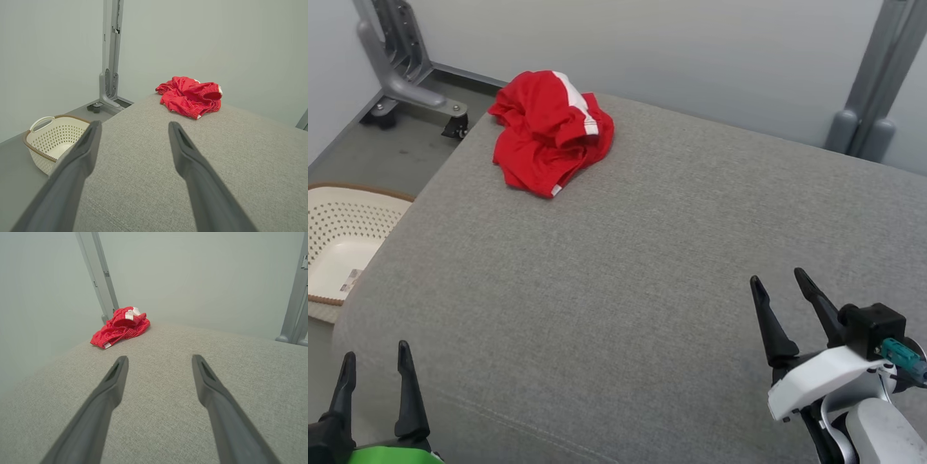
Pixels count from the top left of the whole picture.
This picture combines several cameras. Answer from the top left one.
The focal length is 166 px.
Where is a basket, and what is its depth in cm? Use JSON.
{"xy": [55, 140], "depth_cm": 74.9}
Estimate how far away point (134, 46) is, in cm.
96.2
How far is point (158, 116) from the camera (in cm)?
40.8
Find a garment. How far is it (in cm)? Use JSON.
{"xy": [190, 97], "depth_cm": 46.0}
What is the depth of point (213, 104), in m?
0.436
